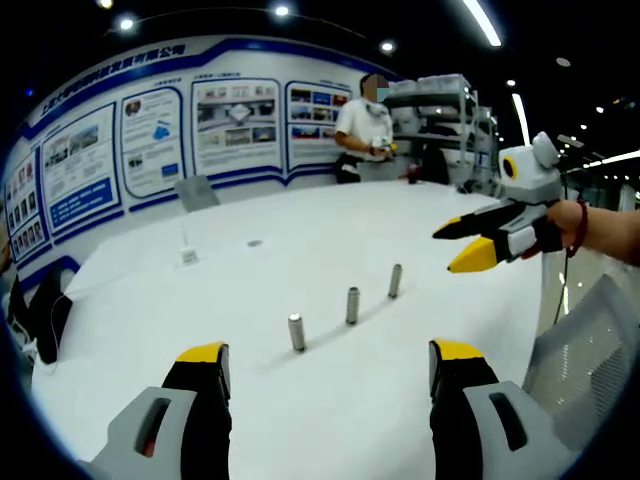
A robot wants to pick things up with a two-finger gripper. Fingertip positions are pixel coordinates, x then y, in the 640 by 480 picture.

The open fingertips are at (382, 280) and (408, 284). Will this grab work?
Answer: Yes

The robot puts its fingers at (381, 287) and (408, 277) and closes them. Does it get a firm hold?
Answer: Yes

